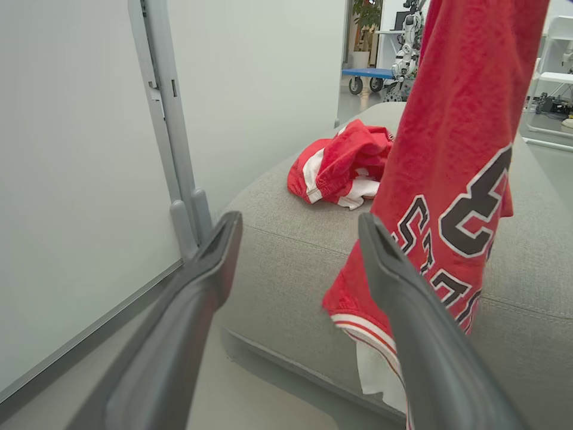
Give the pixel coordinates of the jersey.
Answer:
(459, 149)

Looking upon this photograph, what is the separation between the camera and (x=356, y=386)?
0.399m

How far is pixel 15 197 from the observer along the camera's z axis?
39.8cm

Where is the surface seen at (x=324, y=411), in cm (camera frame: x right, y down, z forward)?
(6.3, 32.4, 48.4)

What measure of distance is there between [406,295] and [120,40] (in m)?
0.584

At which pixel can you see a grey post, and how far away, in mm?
[176, 149], 628 mm

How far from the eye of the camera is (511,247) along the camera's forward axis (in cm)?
32.5

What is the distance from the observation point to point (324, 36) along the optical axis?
40.22 inches

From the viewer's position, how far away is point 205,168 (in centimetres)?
70.5

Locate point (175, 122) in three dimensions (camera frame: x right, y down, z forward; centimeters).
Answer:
(-23.1, -19.5, 60.6)

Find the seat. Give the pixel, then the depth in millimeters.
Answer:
[291, 251], 382 millimeters

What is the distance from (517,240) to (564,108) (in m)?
2.101

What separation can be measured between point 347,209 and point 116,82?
0.435 m

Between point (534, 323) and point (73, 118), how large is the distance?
647mm

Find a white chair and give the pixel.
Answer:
[572, 79]

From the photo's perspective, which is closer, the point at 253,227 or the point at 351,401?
the point at 253,227

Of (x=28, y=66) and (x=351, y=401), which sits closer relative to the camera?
(x=28, y=66)

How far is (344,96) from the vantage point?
9.080 feet

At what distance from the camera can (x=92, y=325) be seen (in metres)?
0.553

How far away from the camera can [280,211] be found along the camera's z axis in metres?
0.417
